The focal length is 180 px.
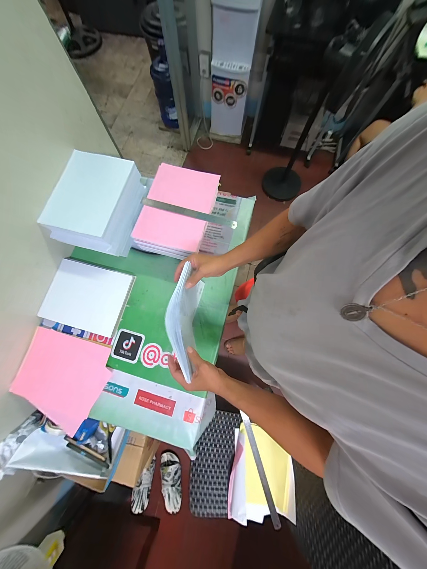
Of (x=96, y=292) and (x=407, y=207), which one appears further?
(x=96, y=292)

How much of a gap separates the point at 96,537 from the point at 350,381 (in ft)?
5.362

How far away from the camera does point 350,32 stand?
0.841m

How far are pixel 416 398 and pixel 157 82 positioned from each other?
207.0 cm

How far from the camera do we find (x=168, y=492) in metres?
1.030

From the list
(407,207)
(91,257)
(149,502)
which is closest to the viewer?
(407,207)

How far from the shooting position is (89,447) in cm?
62.4

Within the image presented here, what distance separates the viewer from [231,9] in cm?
90.7

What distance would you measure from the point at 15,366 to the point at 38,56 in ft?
2.840

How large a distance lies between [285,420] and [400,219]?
13.78 inches

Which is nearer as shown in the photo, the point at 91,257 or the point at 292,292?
the point at 292,292

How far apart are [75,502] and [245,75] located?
9.080 ft

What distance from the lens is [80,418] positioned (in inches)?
21.85

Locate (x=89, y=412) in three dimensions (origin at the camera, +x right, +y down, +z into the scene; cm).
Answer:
(-38.5, 39.7, 55.8)

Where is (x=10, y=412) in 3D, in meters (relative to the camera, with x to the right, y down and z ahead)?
(-0.679, 0.430, 0.602)

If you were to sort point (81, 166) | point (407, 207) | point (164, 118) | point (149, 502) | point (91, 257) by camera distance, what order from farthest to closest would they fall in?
point (164, 118) → point (149, 502) → point (91, 257) → point (81, 166) → point (407, 207)

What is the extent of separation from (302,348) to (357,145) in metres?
1.610

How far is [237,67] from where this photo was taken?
1.155 m

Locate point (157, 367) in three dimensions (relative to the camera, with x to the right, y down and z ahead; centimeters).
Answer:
(-18.1, 26.9, 58.2)

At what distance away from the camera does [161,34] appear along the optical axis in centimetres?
114.5

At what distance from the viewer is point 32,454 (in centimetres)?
58.8

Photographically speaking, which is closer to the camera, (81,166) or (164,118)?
(81,166)

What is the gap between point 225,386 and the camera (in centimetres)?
39.1
